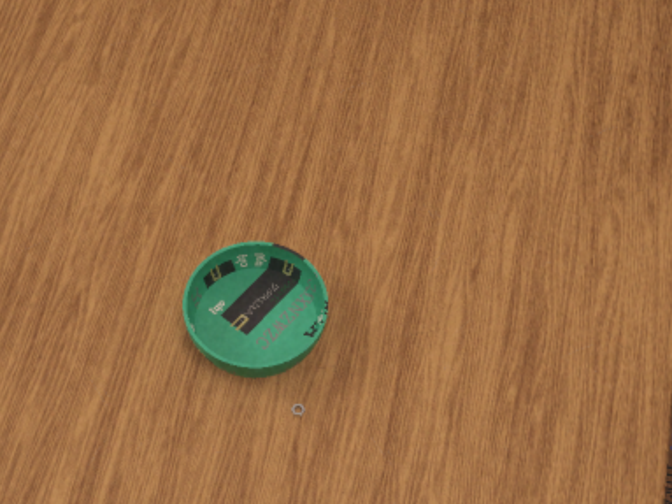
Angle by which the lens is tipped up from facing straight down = 33 degrees
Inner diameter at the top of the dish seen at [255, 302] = 0.112 meters
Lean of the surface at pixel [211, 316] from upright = 90 degrees
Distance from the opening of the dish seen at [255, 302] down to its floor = 0.029 meters
